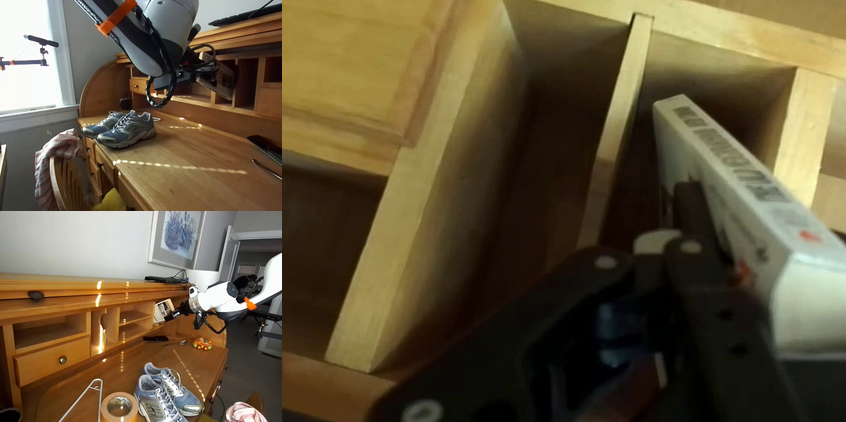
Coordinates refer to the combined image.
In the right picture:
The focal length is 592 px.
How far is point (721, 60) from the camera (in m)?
0.260
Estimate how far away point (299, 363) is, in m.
0.214
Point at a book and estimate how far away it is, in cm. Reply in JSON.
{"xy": [753, 181], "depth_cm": 14.8}
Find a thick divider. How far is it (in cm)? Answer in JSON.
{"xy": [806, 134], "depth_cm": 24.2}
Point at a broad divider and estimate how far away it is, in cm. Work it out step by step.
Position in the image: (426, 214)
Edges: (377, 370), (510, 20)
Span in the image = sqrt((510 - 377)**2 + (370 - 20)**2) = 374 px
Actual span ~ 15.8 cm
Depth = focal length * actual span / span in the image = 592 * 15.8 / 374 = 25.0 cm
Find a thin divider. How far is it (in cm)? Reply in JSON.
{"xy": [620, 118], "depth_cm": 24.1}
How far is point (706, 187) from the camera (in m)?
0.161
